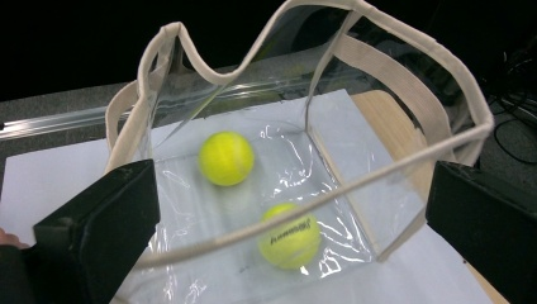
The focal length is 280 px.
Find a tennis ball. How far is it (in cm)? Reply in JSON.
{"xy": [226, 157], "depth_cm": 33.2}
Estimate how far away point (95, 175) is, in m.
0.348
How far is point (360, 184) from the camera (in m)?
0.133
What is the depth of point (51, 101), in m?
1.260
